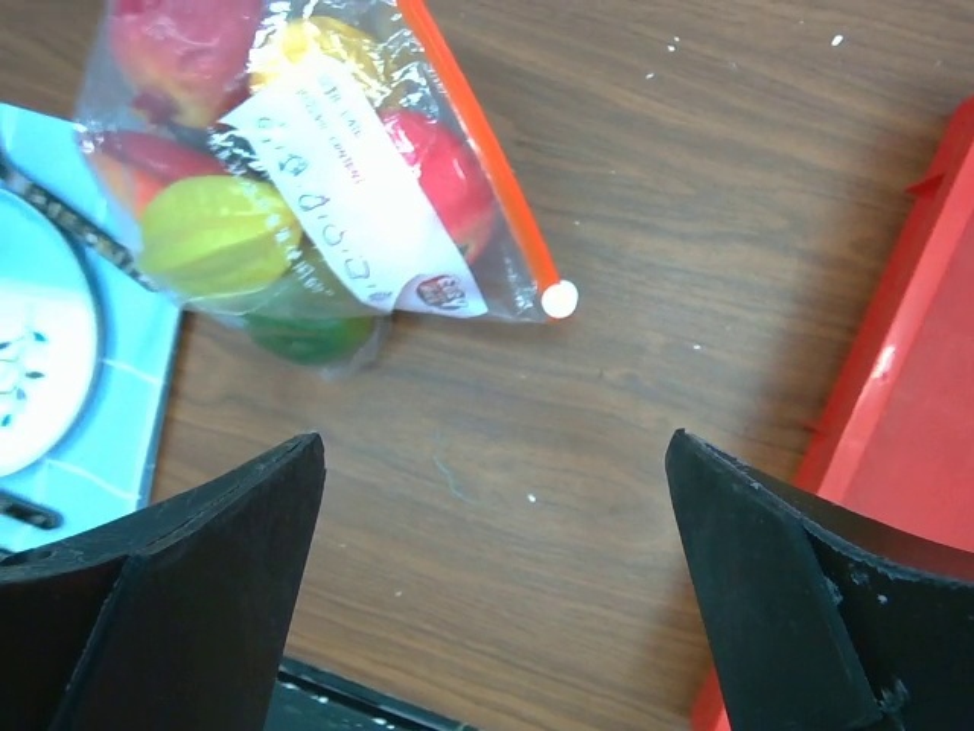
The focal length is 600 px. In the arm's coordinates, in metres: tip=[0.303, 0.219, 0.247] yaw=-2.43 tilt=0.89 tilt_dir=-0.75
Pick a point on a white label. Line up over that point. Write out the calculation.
White label: pixel (358, 206)
Going straight down, the gripper lands at: (547, 406)
Offset right in the picture ≈ -0.071 m
Offset up in the picture ≈ 0.089 m
Picture right, in the arm's axes = (cos(yaw), sin(yaw)) = (cos(-2.43), sin(-2.43)) = (-0.757, -0.653)
Picture up, in the arm's axes = (-sin(yaw), cos(yaw)) = (0.653, -0.757)
Move = offset right × picture right + offset up × picture up = -0.071 × (-0.757, -0.653) + 0.089 × (0.653, -0.757) = (0.112, -0.021) m
Target = tip + move = (0.303, 0.219) + (0.112, -0.021) = (0.415, 0.198) m
Distance to move = √(0.112² + (-0.021)²) = 0.114 m
Lined up already (within 0.02 m)? 0.114 ≥ 0.02, so no
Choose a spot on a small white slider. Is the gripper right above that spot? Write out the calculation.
Small white slider: pixel (557, 302)
Going straight down, the gripper lands at: (547, 406)
Offset right in the picture ≈ 0.011 m
Offset up in the picture ≈ 0.053 m
Picture right, in the arm's axes = (cos(yaw), sin(yaw)) = (cos(-2.43), sin(-2.43)) = (-0.757, -0.653)
Picture up, in the arm's axes = (-sin(yaw), cos(yaw)) = (0.653, -0.757)
Move = offset right × picture right + offset up × picture up = 0.011 × (-0.757, -0.653) + 0.053 × (0.653, -0.757) = (0.026, -0.047) m
Target = tip + move = (0.303, 0.219) + (0.026, -0.047) = (0.329, 0.172) m
Distance to move = √(0.026² + (-0.047)²) = 0.054 m
Lined up (within 0.02 m)? 0.054 ≥ 0.02, so no
